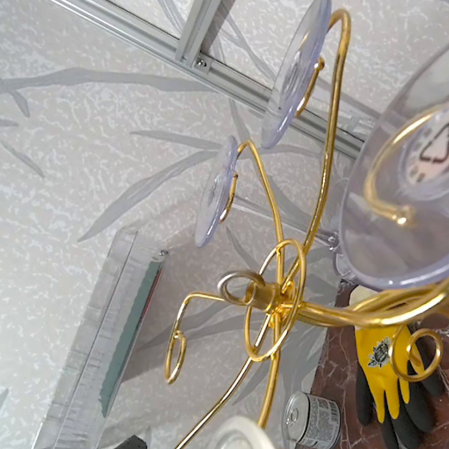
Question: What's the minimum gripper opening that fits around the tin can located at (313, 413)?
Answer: 0.090 metres

